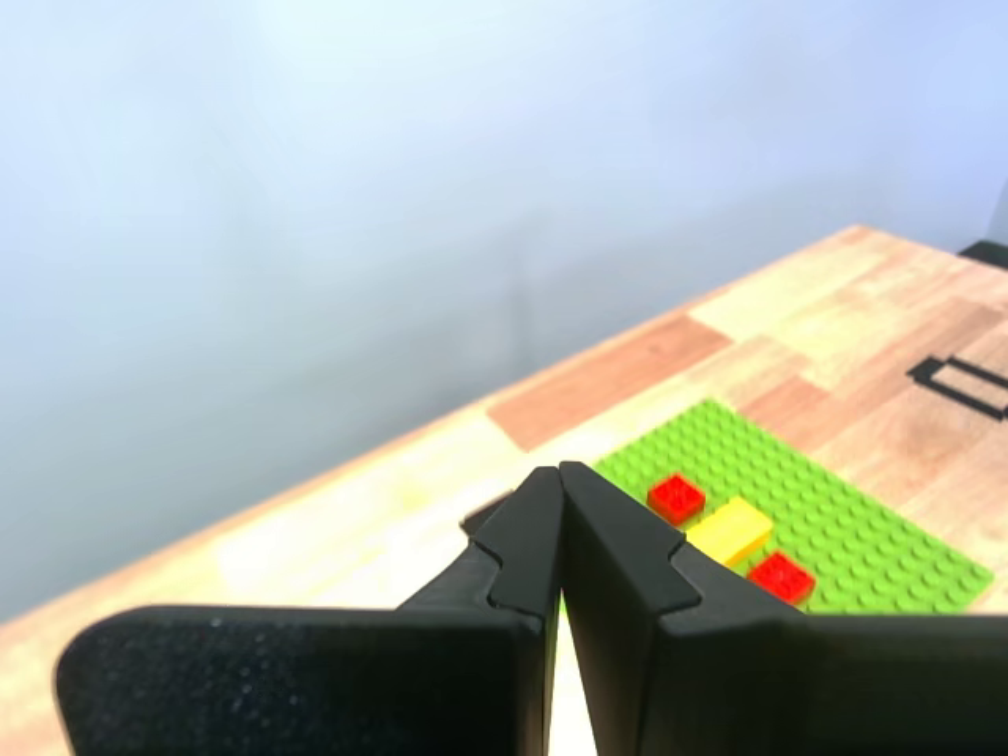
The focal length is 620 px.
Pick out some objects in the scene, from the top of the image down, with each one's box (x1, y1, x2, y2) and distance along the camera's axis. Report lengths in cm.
1. green lego baseplate: [594, 400, 994, 614]; 44.3 cm
2. red lego brick: [647, 474, 706, 526]; 47.7 cm
3. yellow lego brick: [687, 496, 773, 567]; 44.7 cm

